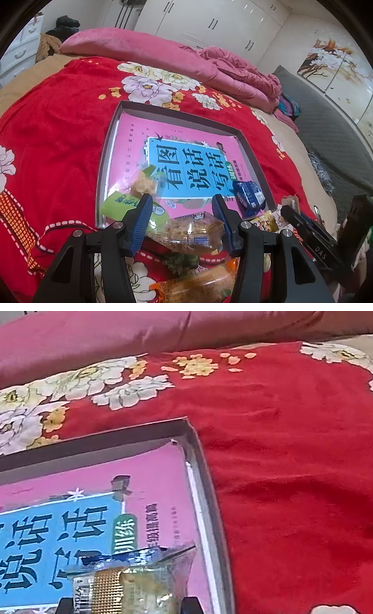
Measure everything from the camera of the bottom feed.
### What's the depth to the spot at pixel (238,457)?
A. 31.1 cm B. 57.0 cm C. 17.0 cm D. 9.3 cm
A. 31.1 cm

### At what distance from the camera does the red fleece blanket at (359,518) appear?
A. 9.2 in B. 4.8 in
A. 9.2 in

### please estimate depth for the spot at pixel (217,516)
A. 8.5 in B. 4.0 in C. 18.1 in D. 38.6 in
A. 8.5 in

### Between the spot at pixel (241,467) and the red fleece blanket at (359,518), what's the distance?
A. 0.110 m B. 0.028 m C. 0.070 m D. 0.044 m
A. 0.110 m

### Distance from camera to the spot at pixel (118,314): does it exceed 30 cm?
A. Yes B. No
A. Yes

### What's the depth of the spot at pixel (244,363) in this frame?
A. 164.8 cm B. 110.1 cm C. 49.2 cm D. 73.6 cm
C. 49.2 cm

